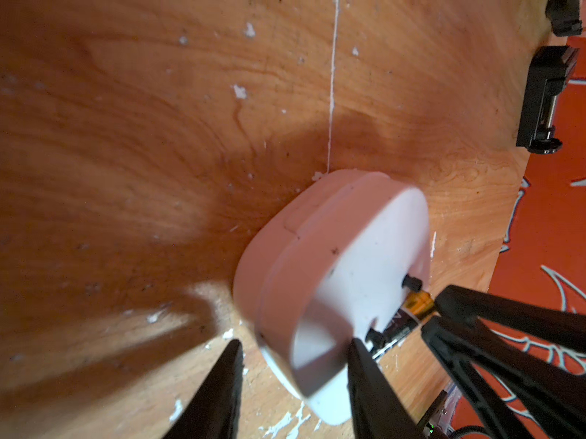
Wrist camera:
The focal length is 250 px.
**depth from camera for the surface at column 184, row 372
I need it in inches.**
~3.8 in

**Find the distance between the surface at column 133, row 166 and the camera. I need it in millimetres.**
~68 mm

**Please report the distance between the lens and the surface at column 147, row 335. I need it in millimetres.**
~84 mm

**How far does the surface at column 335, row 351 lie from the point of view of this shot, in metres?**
~0.089 m

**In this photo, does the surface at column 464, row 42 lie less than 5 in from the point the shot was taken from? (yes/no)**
No

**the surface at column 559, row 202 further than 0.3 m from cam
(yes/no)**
Yes

